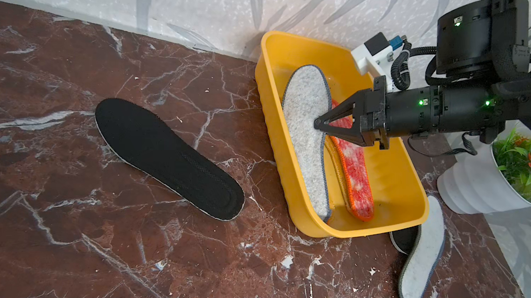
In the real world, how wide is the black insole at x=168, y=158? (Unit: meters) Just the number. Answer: 0.067
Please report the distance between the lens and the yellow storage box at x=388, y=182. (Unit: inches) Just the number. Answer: 17.6
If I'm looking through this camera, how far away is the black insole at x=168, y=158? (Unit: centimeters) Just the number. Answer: 32.8
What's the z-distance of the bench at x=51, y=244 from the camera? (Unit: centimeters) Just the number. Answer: 25.3
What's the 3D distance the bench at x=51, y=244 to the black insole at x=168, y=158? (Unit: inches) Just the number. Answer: 6.2
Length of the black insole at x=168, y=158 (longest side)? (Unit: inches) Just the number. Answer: 9.3
